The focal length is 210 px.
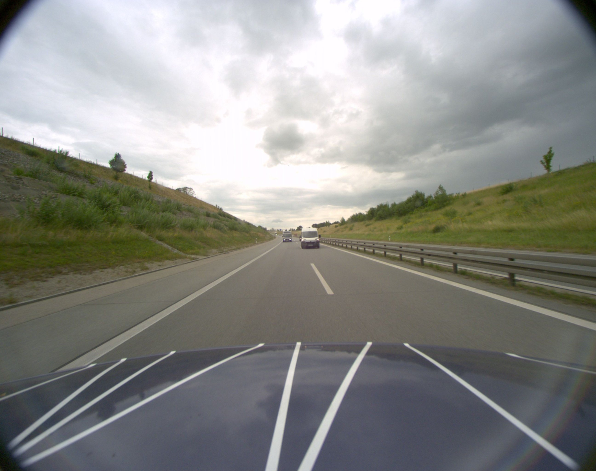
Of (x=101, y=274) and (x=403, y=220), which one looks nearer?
(x=101, y=274)

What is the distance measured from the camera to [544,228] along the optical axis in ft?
65.2

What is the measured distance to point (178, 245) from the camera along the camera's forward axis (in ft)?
56.3

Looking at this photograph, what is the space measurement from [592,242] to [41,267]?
3153cm

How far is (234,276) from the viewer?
8.99 metres

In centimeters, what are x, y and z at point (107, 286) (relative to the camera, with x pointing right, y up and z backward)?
(-690, -175, -753)

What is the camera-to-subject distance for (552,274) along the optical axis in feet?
15.0

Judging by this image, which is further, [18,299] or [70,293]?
[70,293]

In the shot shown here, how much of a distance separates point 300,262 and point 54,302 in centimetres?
985

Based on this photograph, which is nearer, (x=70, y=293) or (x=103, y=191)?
(x=70, y=293)

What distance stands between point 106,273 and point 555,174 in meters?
56.7

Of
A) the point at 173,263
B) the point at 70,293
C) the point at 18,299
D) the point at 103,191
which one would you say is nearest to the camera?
the point at 18,299

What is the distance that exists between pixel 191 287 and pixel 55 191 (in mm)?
20599

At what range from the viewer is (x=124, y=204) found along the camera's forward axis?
76.2 ft

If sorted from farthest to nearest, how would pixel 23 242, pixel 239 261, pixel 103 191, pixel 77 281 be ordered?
pixel 103 191 > pixel 239 261 > pixel 23 242 > pixel 77 281

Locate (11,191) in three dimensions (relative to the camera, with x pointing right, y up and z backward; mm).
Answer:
(-18514, 2942, -13462)

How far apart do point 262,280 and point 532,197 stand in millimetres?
35195

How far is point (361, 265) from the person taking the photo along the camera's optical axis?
1064cm

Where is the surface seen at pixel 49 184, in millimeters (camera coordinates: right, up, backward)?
(-21348, 4576, -17886)

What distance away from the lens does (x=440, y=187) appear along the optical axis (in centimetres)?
5432

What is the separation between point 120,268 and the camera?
32.5 feet

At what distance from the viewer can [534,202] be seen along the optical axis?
83.0 ft

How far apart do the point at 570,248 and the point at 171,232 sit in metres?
32.6
